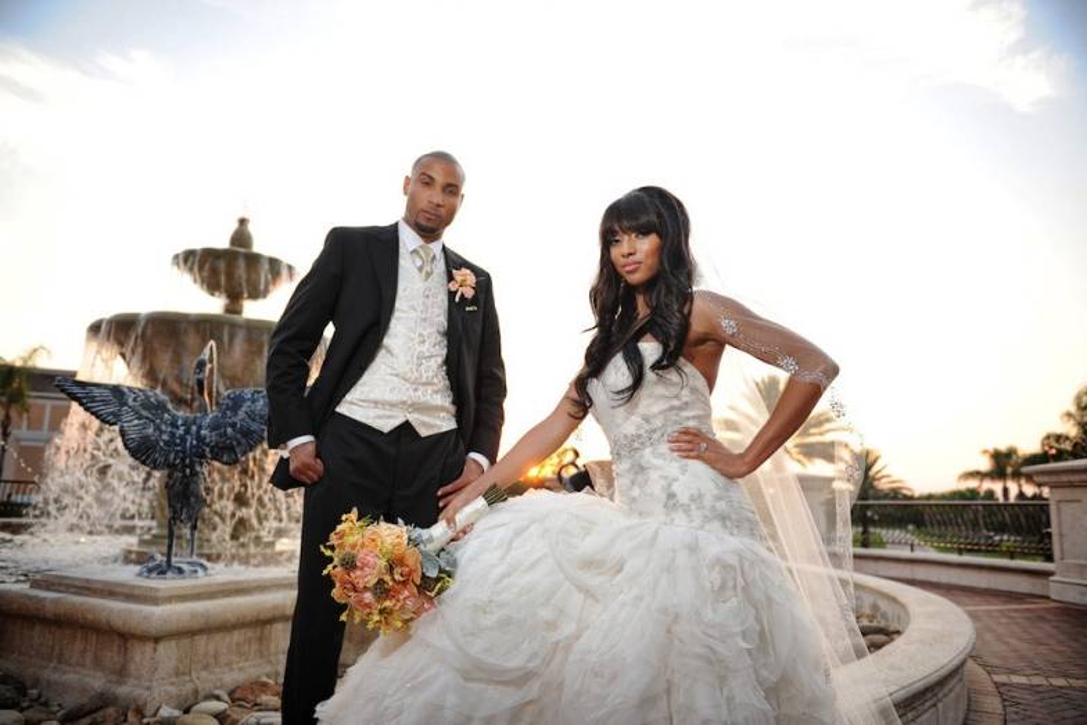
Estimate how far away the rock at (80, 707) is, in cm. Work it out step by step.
Edge pixels: (58, 721), (106, 697)
True size: about 29.6 cm
Apparent size = sqrt((106 - 58)^2 + (721 - 697)^2) = 54 px
Focal length: about 670 px
Distance = focal length * true size / apparent size = 670 * 29.6 / 54 = 367.3 cm
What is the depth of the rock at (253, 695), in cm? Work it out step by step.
Edge pixels: (228, 694), (279, 698)
True size: about 31.1 cm
Apparent size = sqrt((279 - 228)^2 + (698 - 694)^2) = 51 px
Distance = focal length * true size / apparent size = 670 * 31.1 / 51 = 408.6 cm
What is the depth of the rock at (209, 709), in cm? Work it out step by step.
Edge pixels: (192, 706), (227, 710)
True size: about 19.1 cm
Apparent size = sqrt((227 - 192)^2 + (710 - 706)^2) = 35 px
Distance = focal length * true size / apparent size = 670 * 19.1 / 35 = 365.6 cm
